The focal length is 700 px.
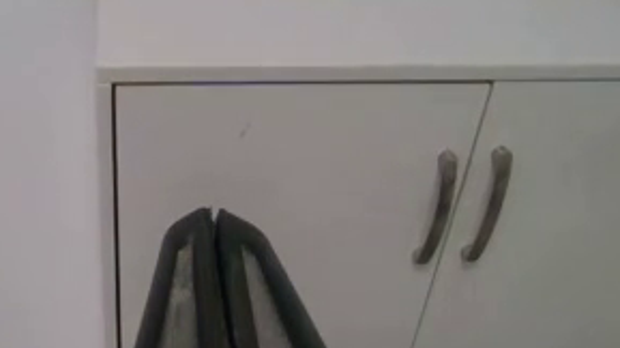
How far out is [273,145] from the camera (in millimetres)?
414

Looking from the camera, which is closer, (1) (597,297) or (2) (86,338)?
(1) (597,297)

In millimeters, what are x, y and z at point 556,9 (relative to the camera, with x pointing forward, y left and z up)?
(546, -162, 108)

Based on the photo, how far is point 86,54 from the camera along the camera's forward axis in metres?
0.604

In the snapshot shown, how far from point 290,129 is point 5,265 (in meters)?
0.424

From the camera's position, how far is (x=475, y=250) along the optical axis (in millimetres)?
490

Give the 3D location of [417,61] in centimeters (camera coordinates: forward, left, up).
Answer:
(42.0, -5.5, 6.0)

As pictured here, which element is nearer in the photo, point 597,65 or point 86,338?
point 597,65

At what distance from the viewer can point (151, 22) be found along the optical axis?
1.425 feet

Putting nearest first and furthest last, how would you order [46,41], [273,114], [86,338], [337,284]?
[273,114] → [337,284] → [46,41] → [86,338]

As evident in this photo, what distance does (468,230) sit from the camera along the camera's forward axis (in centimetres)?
48.8

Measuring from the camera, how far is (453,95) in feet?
1.423

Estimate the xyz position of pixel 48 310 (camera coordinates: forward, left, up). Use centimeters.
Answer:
(72.9, 28.4, -14.7)

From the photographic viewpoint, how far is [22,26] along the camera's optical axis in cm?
58.4

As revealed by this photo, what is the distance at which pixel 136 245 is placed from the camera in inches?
16.42

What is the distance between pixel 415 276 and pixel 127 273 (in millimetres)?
195

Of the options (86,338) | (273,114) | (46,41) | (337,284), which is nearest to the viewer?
(273,114)

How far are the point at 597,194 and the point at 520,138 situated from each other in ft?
0.249

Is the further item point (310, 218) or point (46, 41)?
point (46, 41)

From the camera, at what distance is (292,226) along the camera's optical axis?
1.464 feet

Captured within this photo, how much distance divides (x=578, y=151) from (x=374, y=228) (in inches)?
5.05

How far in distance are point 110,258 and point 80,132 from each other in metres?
0.253

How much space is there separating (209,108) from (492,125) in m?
0.170
